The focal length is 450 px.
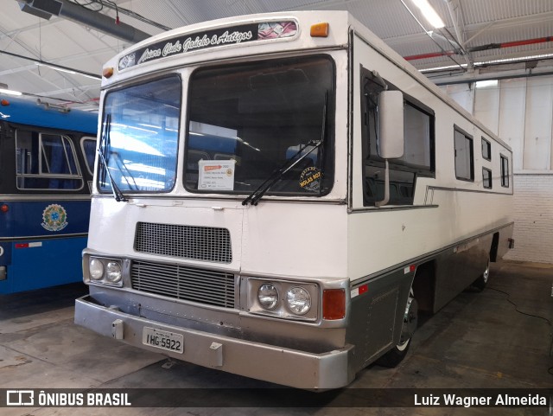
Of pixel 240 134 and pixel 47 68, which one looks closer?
pixel 240 134

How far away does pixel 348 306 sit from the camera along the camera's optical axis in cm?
299

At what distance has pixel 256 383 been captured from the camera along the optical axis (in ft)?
13.7

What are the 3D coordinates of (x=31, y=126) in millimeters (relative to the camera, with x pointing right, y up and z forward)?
(-3380, 1121, 6195)

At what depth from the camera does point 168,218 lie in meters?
3.60

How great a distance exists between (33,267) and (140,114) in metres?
3.47

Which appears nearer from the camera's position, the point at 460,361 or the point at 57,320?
the point at 460,361

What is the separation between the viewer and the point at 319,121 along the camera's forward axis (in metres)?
3.12

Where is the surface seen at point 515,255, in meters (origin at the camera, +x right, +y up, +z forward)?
(6.82, -1.36, 12.82)

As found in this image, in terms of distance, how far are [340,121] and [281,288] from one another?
120cm

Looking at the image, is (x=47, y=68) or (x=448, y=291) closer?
(x=448, y=291)

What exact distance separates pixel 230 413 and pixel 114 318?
1.23m

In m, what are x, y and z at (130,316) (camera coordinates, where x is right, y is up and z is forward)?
(-1.18, -0.89, 3.65)

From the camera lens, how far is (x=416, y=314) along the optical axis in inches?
188

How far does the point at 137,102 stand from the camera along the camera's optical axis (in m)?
4.00

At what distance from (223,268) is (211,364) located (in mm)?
680

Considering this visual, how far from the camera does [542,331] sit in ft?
19.9

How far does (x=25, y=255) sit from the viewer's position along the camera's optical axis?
19.8ft

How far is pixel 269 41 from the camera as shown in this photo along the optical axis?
322 centimetres

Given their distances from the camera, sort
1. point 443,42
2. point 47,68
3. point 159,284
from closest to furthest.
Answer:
point 159,284 → point 443,42 → point 47,68

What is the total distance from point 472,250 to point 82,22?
799cm

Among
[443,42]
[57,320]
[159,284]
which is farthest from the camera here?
[443,42]

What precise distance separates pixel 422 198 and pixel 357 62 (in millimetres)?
1797
